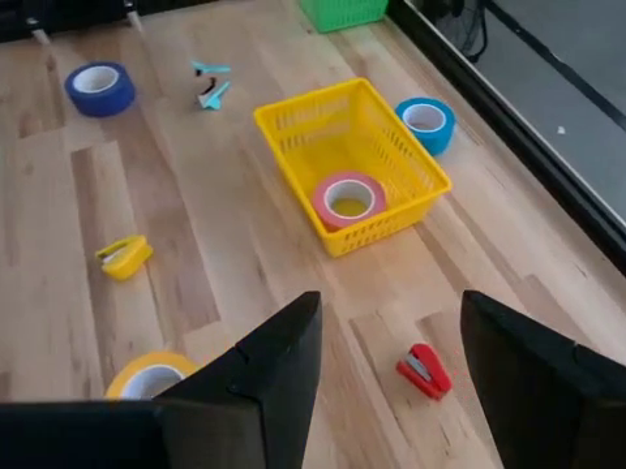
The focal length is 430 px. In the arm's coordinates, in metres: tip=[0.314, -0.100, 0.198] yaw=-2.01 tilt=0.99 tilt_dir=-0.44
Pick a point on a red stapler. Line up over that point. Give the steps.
Red stapler: at (425, 371)
Where the gripper would land: (371, 449)
Gap right in the picture ≈ 0.038 m
Gap up in the picture ≈ 0.048 m
Picture right, in the arm's axes = (cos(yaw), sin(yaw)) = (cos(-2.01), sin(-2.01)) = (-0.425, -0.905)
Picture up, in the arm's axes = (-sin(yaw), cos(yaw)) = (0.905, -0.425)
Move = gap right * picture right + gap up * picture up = 0.038 * (-0.425, -0.905) + 0.048 * (0.905, -0.425) = (0.027, -0.055) m
New position = tip + move = (0.314, -0.100) + (0.027, -0.055) = (0.341, -0.155) m
Distance to move = sqrt(0.027^2 + (-0.055)^2) = 0.061 m
Lined up before moving (within 0.02 m)? 0.061 >= 0.02, so no
